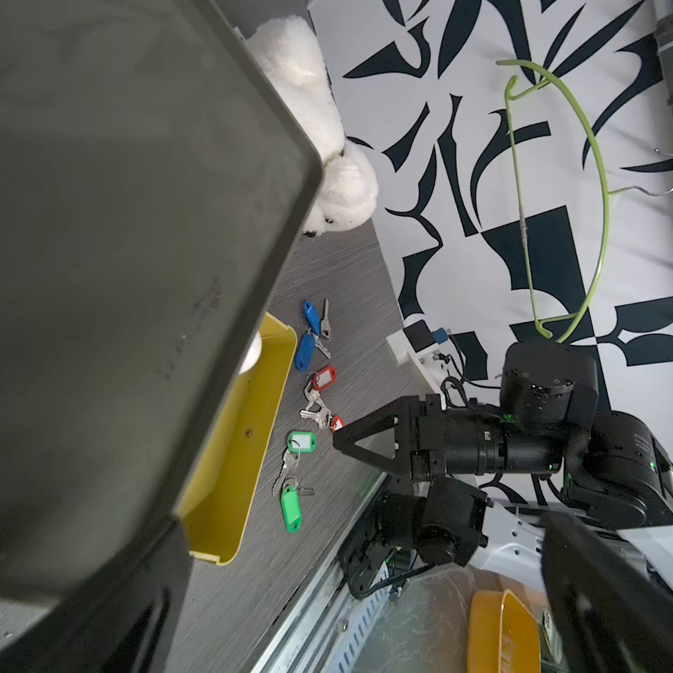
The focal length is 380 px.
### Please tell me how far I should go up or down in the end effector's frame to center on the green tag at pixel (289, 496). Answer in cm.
26.8 down

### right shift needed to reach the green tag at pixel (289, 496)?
no

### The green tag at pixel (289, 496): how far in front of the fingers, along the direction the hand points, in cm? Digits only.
23.5

